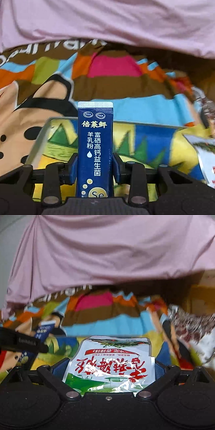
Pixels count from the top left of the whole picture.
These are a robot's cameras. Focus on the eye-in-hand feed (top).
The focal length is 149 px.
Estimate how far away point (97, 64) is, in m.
0.383
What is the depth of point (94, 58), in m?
0.393
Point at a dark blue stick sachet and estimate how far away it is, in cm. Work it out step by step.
Pixel: (95, 147)
Opposite edges: (78, 149), (112, 150)
Size in pixels = sqrt((112 - 78)^2 + (150 - 149)^2) = 34 px
Actual size: about 3.1 cm
Depth = focal length * actual size / size in pixels = 149 * 3.1 / 34 = 13.6 cm
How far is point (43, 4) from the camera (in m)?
0.426
